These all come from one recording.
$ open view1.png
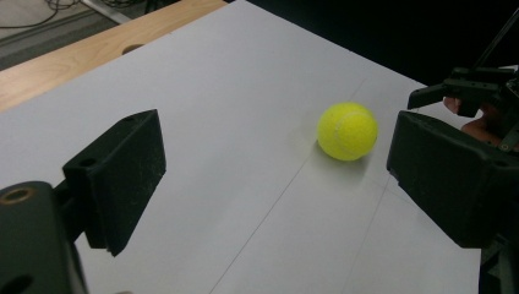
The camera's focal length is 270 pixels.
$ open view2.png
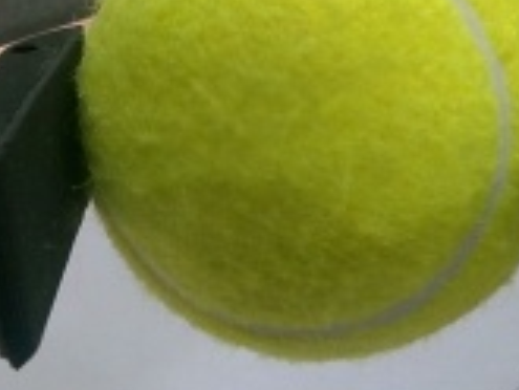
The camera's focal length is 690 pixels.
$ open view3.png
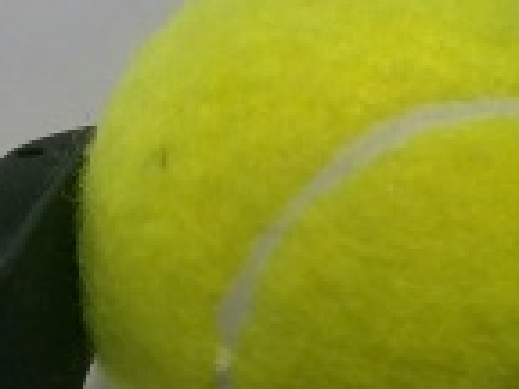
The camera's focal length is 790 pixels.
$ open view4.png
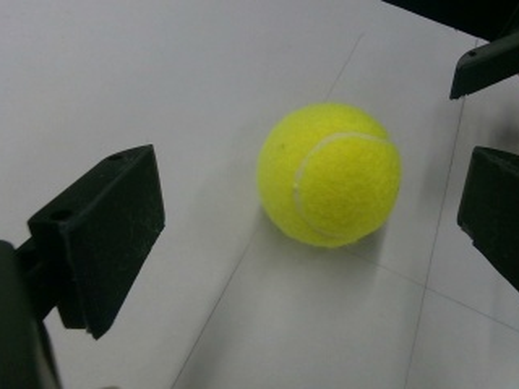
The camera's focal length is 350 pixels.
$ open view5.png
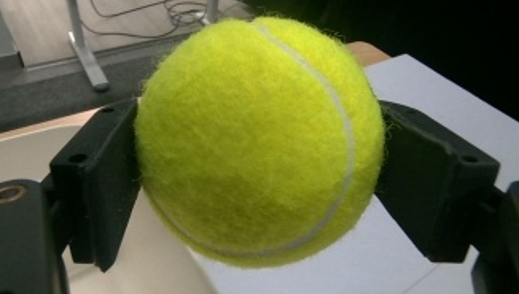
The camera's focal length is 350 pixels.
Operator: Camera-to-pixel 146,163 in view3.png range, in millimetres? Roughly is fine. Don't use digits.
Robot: sixty-three millimetres
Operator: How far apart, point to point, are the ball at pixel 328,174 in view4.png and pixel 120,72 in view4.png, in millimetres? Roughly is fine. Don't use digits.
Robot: one hundred sixty-five millimetres
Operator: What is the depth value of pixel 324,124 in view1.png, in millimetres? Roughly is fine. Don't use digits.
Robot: two hundred ninety-five millimetres
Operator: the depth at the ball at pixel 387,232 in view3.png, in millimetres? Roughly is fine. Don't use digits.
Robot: fifty-four millimetres
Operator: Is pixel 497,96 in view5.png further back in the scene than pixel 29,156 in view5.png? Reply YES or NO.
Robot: YES
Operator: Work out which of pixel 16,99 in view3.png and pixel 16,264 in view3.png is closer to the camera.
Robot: pixel 16,264 in view3.png
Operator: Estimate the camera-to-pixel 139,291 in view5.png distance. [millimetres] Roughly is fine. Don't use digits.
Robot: two hundred seventy millimetres
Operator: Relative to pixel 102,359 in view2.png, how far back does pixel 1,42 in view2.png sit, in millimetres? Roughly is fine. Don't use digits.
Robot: one thousand one hundred eighty-three millimetres
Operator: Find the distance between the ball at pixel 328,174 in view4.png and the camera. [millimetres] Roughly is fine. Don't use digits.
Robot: one hundred thirty-five millimetres
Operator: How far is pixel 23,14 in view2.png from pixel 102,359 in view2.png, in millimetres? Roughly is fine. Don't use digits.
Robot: one thousand four hundred forty-four millimetres
